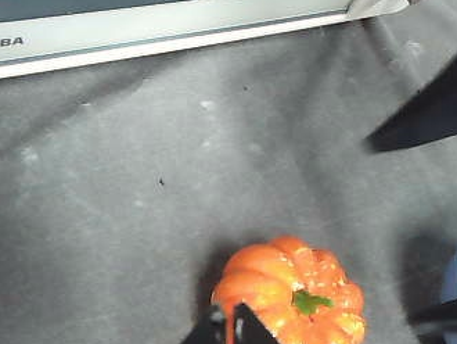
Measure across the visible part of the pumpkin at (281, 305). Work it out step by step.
Actual size ≈ 8.4 cm
Edges: (213, 290), (366, 325)
Size in the image = sqrt((366 - 213)^2 + (325 - 290)^2) = 157 px
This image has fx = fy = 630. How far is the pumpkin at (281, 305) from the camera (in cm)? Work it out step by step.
Distance = focal length * actual size / size in the image = 630 * 8.4 / 157 = 33.7 cm
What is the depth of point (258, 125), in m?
0.429
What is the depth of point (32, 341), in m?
0.314
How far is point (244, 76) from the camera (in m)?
0.444
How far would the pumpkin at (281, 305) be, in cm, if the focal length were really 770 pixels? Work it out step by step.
Distance = focal length * actual size / size in the image = 770 * 8.4 / 157 = 41.2 cm
